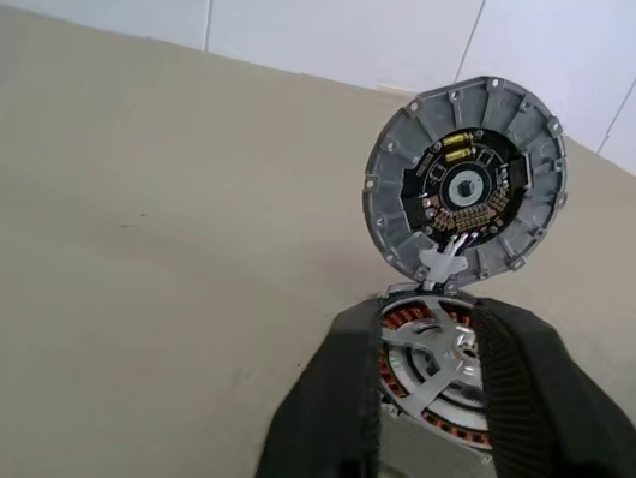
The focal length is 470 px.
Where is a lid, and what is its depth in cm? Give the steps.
Position in the image: (466, 185)
Endpoints: (366, 219), (563, 146)
Size in the image = √((563 - 366)² + (219 - 146)²) = 210 px
Physical size ≈ 9.0 cm
Distance = focal length × physical size / size in the image = 470 × 9.0 / 210 = 20.1 cm
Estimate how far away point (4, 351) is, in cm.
14.6
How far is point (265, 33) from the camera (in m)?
0.561
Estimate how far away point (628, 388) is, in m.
0.229
